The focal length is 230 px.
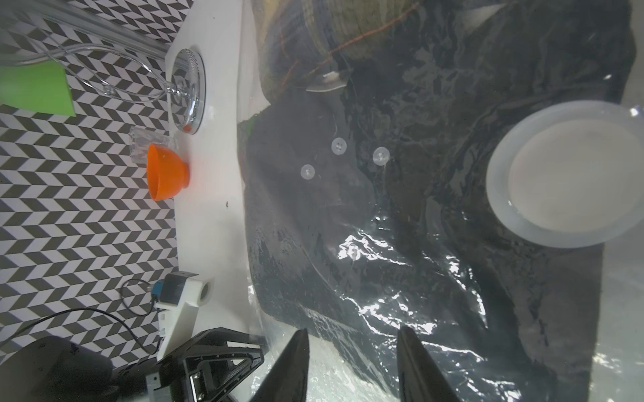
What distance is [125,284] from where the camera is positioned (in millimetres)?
586

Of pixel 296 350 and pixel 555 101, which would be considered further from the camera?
pixel 555 101

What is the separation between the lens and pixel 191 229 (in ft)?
1.679

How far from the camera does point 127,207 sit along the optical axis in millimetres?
575

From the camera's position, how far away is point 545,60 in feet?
0.336

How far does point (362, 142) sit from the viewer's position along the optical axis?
138 mm

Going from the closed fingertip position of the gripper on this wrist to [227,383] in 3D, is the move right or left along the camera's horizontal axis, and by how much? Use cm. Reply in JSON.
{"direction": "left", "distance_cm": 11.5}

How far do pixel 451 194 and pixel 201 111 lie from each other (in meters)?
0.477

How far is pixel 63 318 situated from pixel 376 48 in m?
0.801

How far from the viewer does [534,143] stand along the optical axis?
4.28 inches

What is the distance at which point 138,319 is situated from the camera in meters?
0.613

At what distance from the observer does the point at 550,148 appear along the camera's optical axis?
106 mm

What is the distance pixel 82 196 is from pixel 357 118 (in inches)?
27.21

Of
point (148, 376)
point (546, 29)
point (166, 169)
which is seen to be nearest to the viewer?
point (546, 29)

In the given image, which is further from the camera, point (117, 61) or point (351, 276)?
point (117, 61)

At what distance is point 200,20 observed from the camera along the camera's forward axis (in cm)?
44.4

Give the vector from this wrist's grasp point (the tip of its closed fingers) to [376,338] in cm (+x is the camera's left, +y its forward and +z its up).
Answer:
(-3.1, 6.4, -3.7)

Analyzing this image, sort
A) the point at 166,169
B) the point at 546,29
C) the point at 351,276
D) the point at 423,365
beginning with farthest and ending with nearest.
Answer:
the point at 166,169 > the point at 351,276 > the point at 546,29 > the point at 423,365

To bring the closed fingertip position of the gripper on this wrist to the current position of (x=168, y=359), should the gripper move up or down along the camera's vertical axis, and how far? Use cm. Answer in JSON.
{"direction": "down", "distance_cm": 10.5}

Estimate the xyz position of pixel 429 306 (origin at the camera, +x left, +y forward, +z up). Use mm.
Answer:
(-65, 139, -59)

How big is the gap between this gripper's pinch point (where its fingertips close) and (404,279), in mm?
66

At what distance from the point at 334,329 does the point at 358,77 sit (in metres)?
0.172

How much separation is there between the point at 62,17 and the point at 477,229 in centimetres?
82.3

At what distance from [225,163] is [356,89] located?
12.30 inches

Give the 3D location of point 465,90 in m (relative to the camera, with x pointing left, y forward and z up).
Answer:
(-0.073, 0.118, 0.055)

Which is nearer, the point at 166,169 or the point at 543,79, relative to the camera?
the point at 543,79

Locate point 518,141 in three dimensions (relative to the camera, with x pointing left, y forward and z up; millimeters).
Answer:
(-96, 111, 29)
